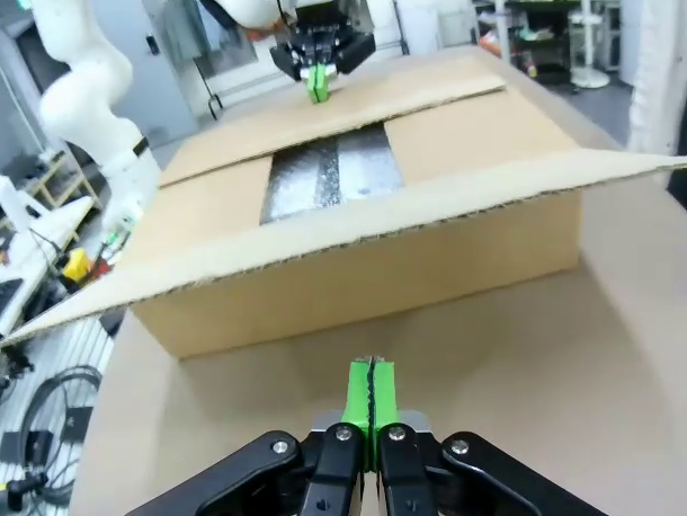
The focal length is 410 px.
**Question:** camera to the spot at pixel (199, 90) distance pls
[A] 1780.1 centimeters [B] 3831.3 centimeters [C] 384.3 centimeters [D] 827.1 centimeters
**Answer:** [C] 384.3 centimeters

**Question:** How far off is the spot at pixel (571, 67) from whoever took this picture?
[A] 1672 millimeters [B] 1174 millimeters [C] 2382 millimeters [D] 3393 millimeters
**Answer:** [C] 2382 millimeters

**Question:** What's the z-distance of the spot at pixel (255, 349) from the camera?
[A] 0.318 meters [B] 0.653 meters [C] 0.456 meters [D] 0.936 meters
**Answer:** [A] 0.318 meters

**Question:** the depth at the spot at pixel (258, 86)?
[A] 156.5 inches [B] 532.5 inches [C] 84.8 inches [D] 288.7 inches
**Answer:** [A] 156.5 inches

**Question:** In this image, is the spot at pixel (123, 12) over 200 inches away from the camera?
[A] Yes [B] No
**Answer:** [B] No

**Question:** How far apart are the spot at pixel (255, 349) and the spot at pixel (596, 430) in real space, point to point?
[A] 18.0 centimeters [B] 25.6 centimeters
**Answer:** [B] 25.6 centimeters

